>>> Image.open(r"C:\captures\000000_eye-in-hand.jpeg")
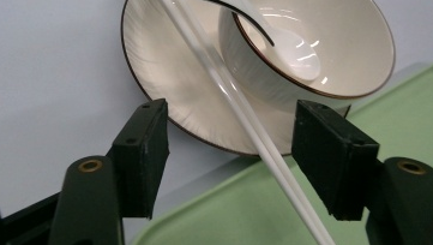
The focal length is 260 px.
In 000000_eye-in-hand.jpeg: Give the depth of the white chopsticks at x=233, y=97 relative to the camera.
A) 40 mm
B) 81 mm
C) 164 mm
C) 164 mm
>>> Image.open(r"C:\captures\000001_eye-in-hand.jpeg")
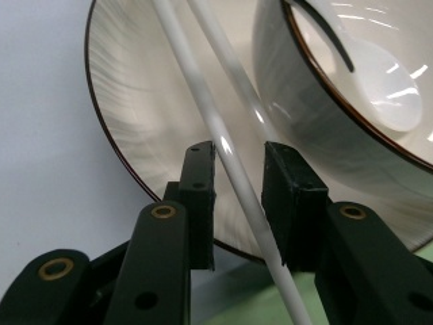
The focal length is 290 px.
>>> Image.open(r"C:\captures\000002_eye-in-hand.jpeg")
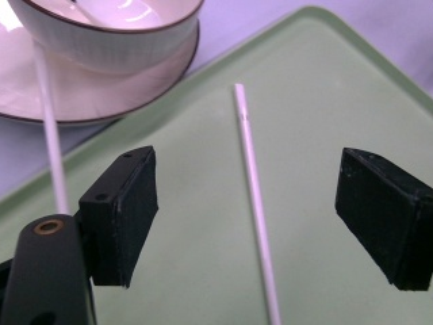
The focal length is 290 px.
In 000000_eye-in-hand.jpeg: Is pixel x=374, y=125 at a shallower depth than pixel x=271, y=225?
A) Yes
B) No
B) No
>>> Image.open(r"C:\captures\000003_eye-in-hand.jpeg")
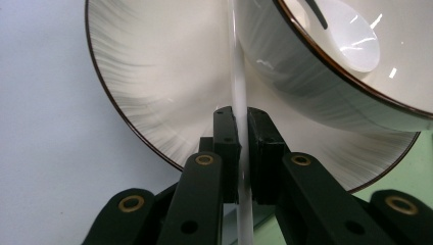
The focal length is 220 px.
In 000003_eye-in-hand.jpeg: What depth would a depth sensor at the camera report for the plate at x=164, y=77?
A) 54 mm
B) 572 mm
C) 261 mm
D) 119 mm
D) 119 mm
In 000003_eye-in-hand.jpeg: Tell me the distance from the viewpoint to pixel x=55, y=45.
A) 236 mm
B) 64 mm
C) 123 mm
C) 123 mm
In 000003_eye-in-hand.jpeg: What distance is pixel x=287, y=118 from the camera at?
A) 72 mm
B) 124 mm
B) 124 mm
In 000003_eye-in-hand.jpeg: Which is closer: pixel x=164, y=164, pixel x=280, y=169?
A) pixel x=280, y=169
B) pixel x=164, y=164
A) pixel x=280, y=169
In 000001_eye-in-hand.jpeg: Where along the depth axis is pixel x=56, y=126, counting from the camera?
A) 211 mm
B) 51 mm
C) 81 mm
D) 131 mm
D) 131 mm
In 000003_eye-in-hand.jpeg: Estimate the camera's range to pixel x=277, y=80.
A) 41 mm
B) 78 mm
B) 78 mm
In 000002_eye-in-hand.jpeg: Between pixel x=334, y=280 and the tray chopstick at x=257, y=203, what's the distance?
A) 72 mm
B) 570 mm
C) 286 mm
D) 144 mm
A) 72 mm
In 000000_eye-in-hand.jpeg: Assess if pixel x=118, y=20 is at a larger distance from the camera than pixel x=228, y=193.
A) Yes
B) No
A) Yes
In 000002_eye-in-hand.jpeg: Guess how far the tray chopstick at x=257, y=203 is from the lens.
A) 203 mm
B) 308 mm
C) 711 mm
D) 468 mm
A) 203 mm
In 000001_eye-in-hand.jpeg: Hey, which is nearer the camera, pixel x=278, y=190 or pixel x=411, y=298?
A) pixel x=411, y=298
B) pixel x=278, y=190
A) pixel x=411, y=298
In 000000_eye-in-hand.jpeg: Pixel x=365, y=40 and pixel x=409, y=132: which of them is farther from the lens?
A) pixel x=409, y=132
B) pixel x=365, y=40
A) pixel x=409, y=132
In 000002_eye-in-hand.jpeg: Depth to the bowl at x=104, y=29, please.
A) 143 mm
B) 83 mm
A) 143 mm
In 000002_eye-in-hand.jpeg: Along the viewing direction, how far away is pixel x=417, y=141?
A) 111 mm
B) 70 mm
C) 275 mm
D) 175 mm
C) 275 mm
